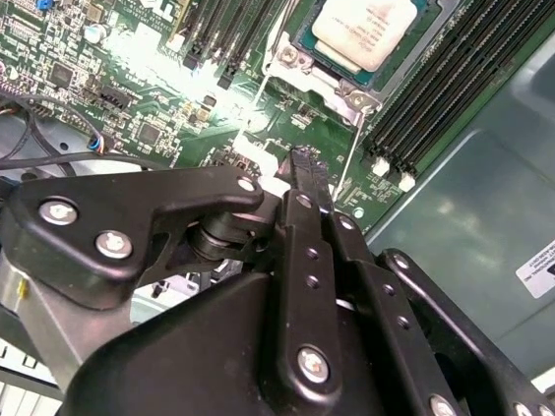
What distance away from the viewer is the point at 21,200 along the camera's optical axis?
67 mm

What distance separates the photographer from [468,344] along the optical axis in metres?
0.097

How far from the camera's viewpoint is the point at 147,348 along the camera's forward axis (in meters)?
0.059

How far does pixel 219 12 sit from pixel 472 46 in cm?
13.6

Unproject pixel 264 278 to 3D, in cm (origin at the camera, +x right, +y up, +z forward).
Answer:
(-0.3, -1.6, 8.9)

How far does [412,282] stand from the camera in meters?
0.112

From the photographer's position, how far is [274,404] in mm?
60

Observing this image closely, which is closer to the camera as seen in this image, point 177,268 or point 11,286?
point 11,286

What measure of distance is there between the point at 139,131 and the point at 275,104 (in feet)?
0.284

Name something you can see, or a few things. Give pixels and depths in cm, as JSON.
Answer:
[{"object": "board", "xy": [144, 77], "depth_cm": 22.3}, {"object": "cpu", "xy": [367, 18], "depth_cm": 19.7}]

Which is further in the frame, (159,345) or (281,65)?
(281,65)

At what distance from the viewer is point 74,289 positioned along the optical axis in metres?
0.066

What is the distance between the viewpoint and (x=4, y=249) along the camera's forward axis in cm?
6.8

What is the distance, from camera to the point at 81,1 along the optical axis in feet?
0.661

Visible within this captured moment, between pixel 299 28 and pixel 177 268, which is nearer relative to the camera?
pixel 177 268

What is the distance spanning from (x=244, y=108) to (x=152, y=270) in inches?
6.20

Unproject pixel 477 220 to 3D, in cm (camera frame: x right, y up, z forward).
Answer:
(10.2, -0.6, 19.9)

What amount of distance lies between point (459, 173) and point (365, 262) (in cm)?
15.3
